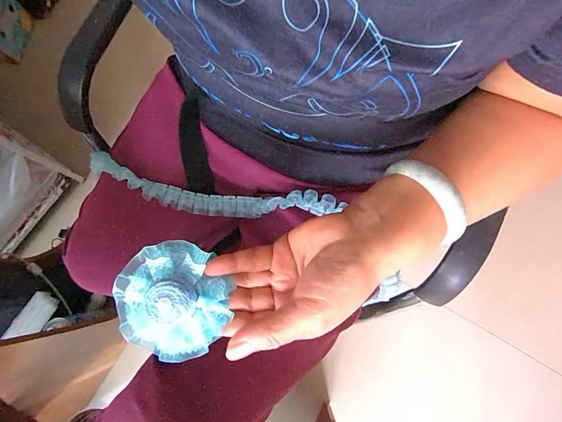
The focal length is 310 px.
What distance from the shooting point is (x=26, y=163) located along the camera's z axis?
2.659 feet

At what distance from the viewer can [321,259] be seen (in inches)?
7.94

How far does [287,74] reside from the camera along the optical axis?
204 mm

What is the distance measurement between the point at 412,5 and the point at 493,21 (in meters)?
0.039

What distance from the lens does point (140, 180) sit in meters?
0.374

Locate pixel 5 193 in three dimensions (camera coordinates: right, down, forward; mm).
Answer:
(-709, -44, 795)

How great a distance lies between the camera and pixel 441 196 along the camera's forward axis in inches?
8.07

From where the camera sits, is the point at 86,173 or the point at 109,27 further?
the point at 86,173

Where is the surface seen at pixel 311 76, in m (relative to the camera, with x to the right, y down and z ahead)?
(0.019, -0.087, 0.201)

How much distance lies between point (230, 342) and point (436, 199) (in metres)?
0.163

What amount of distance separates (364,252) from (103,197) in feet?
1.276

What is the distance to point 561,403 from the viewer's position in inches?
30.51

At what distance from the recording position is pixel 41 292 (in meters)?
0.613

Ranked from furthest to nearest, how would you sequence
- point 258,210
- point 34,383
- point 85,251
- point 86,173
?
point 86,173, point 34,383, point 85,251, point 258,210

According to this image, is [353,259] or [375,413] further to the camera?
[375,413]

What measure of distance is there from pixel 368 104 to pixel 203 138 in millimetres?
223

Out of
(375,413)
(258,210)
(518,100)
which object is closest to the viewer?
(518,100)

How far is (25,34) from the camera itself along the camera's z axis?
1.088m

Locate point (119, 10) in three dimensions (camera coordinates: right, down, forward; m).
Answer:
(-0.198, -0.246, 0.379)

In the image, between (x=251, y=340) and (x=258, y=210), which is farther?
(x=258, y=210)

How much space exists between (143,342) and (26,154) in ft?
2.817

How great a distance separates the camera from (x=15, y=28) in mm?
1044

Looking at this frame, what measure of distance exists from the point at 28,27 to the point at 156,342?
1419 mm
